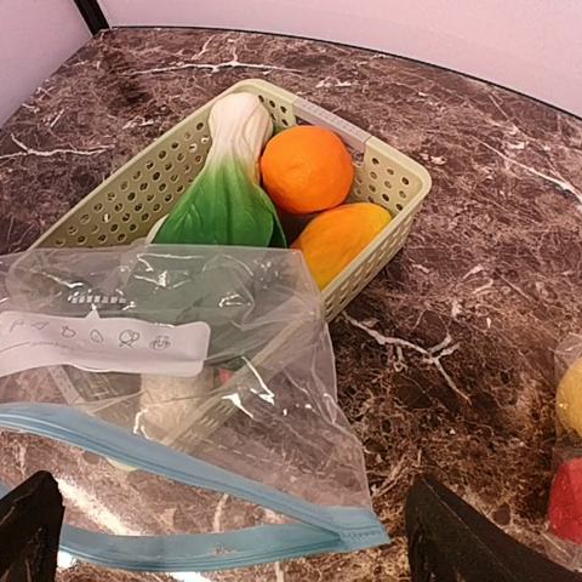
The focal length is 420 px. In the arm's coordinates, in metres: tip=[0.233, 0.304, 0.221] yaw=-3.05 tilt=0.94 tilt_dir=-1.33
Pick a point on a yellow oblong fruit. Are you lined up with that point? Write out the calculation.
Yellow oblong fruit: pixel (342, 230)
Going straight down, the gripper lands at: (293, 493)
Error right in the picture ≈ 0.051 m
Error up in the picture ≈ 0.178 m
Picture right, in the arm's axes = (cos(yaw), sin(yaw)) = (cos(-3.05), sin(-3.05)) = (-0.996, -0.091)
Picture up, in the arm's axes = (-sin(yaw), cos(yaw)) = (0.091, -0.996)
Move = error right × picture right + error up × picture up = 0.051 × (-0.996, -0.091) + 0.178 × (0.091, -0.996) = (-0.035, -0.182) m
Target = tip + move = (0.233, 0.304) + (-0.035, -0.182) = (0.198, 0.122) m
Distance to move = √((-0.035)² + (-0.182)²) = 0.185 m
Lined up (within 0.02 m)? 0.185 ≥ 0.02, so no
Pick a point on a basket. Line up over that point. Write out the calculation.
Basket: pixel (118, 212)
Going straight down, the gripper lands at: (293, 493)
Error right in the picture ≈ -0.137 m
Error up in the picture ≈ 0.234 m
Picture right, in the arm's axes = (cos(yaw), sin(yaw)) = (cos(-3.05), sin(-3.05)) = (-0.996, -0.091)
Picture up, in the arm's axes = (-sin(yaw), cos(yaw)) = (0.091, -0.996)
Move = error right × picture right + error up × picture up = -0.137 × (-0.996, -0.091) + 0.234 × (0.091, -0.996) = (0.158, -0.221) m
Target = tip + move = (0.233, 0.304) + (0.158, -0.221) = (0.391, 0.083) m
Distance to move = √(0.158² + (-0.221)²) = 0.272 m
Already lined up (within 0.02 m)? 0.272 ≥ 0.02, so no
